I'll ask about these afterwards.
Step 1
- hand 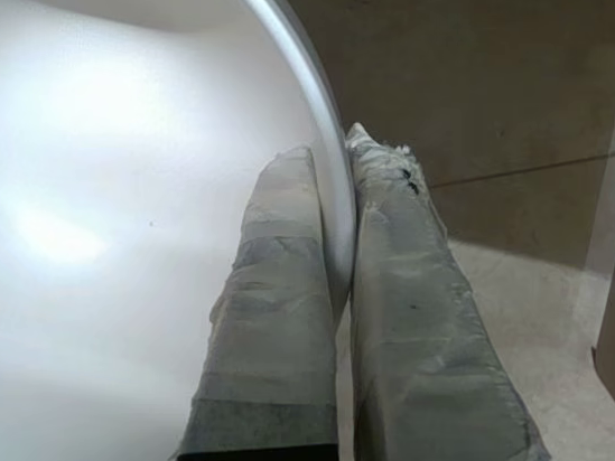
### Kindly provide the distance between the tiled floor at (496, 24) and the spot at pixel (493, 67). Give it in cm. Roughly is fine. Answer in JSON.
{"estimate_cm": 4}

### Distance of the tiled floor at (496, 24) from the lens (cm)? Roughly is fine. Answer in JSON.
{"estimate_cm": 67}

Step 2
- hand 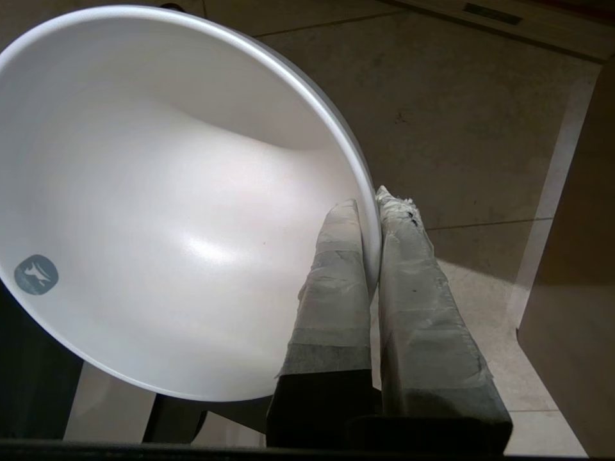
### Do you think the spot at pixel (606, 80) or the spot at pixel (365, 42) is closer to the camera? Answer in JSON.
{"estimate": "spot at pixel (606, 80)"}

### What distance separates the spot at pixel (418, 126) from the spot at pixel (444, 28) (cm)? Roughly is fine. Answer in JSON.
{"estimate_cm": 15}

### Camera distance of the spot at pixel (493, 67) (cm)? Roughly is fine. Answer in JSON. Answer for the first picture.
{"estimate_cm": 68}

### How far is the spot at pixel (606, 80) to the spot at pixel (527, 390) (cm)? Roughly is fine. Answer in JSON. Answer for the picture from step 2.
{"estimate_cm": 54}

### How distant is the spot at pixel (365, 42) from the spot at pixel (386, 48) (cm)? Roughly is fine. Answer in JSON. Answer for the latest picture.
{"estimate_cm": 4}

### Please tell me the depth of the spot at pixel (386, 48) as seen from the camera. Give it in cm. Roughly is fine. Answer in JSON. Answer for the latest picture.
{"estimate_cm": 66}

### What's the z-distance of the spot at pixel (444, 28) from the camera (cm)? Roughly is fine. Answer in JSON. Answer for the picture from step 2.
{"estimate_cm": 63}

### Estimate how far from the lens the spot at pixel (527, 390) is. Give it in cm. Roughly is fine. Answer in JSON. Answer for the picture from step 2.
{"estimate_cm": 73}

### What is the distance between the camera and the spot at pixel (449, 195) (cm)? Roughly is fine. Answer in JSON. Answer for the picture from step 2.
{"estimate_cm": 69}

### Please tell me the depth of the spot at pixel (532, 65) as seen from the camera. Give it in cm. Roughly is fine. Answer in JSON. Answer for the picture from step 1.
{"estimate_cm": 68}

